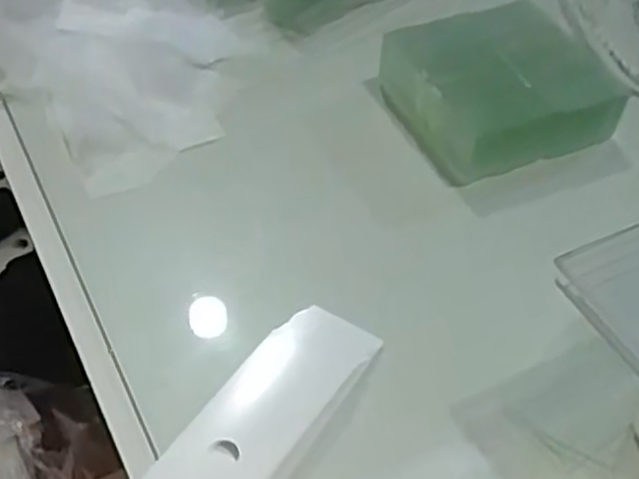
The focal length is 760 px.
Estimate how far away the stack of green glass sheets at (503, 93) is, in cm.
60.0
